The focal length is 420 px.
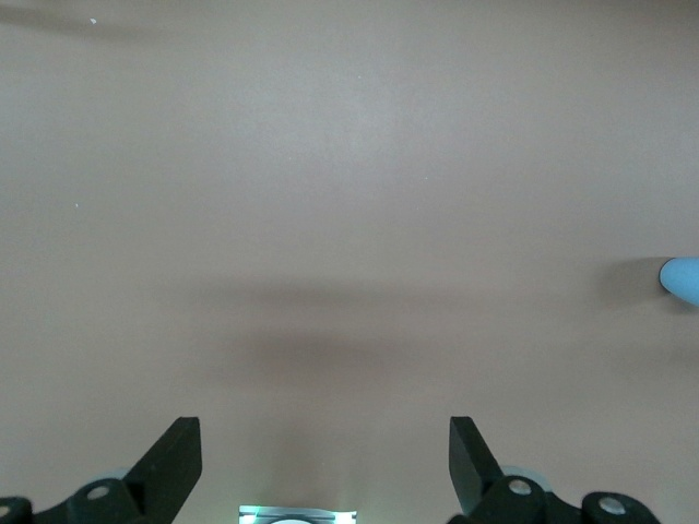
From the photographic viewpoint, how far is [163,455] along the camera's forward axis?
0.405 feet

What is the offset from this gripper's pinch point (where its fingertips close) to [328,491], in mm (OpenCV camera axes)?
(-31, 314, 539)

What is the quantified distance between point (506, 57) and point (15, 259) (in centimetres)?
74.2

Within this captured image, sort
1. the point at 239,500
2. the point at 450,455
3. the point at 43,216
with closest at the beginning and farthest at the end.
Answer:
the point at 450,455
the point at 43,216
the point at 239,500

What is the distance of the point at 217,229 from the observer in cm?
60.4

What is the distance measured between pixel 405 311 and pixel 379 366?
96 millimetres

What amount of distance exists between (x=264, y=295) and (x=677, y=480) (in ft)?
2.500

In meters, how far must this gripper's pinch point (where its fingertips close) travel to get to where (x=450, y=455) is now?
0.050

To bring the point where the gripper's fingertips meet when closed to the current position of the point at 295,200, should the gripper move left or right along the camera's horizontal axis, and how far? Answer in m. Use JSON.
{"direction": "left", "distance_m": 0.071}

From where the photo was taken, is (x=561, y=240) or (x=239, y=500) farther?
(x=239, y=500)

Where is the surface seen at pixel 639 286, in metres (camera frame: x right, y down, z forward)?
(0.438, 0.030, 0.641)

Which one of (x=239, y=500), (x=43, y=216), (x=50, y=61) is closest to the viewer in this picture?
(x=50, y=61)

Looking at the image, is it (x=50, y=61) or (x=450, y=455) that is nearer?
(x=450, y=455)

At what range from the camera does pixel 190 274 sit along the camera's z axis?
0.616m

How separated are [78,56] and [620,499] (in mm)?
698

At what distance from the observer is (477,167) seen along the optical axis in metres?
0.595

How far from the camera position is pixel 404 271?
62.5 cm

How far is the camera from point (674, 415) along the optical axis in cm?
69.1

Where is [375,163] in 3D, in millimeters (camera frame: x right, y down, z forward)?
(31, -145, 591)

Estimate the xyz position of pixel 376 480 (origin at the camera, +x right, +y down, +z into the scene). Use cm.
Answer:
(3.9, 35.7, 70.1)

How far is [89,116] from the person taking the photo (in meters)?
0.564

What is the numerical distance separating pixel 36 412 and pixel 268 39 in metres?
0.658

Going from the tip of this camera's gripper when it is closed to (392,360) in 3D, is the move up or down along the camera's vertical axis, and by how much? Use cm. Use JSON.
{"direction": "down", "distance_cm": 8.3}

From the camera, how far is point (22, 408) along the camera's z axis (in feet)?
2.143

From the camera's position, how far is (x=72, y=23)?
538 millimetres

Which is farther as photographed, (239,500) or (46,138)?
(239,500)

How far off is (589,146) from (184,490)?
647 millimetres
